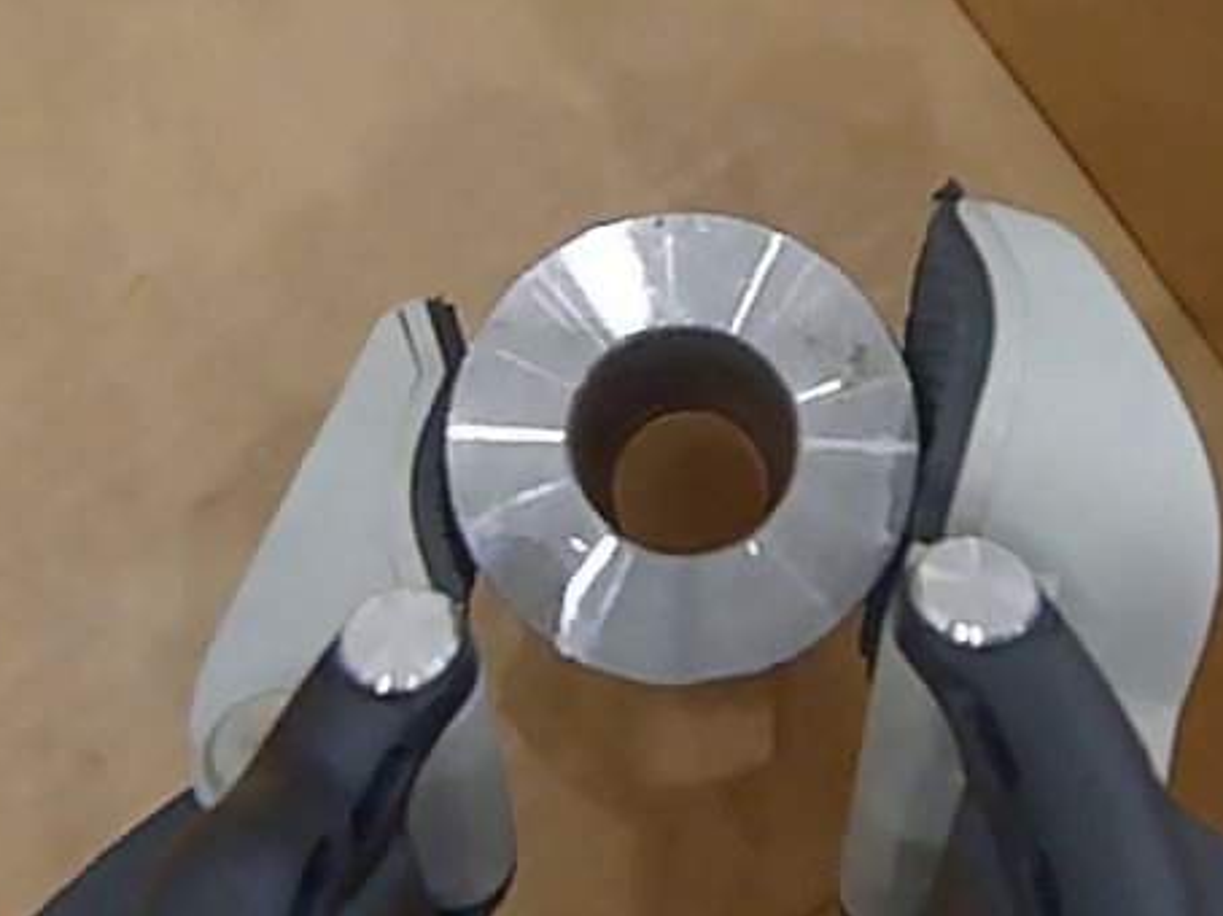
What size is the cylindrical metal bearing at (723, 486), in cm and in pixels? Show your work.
True span ~ 4.1 cm
Edges: (518, 281), (850, 613)
Span in pixels = sqrt((850 - 518)**2 + (613 - 281)**2) = 470 px
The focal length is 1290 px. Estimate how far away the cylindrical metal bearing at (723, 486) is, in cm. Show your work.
Depth = focal length * true span / span in pixels = 1290 * 4.1 / 470 = 11.3 cm
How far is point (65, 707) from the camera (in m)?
0.163
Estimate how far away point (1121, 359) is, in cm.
10.3
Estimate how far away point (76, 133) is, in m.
0.165
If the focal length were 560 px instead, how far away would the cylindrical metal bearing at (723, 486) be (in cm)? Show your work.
Depth = focal length * true span / span in pixels = 560 * 4.1 / 470 = 4.9 cm
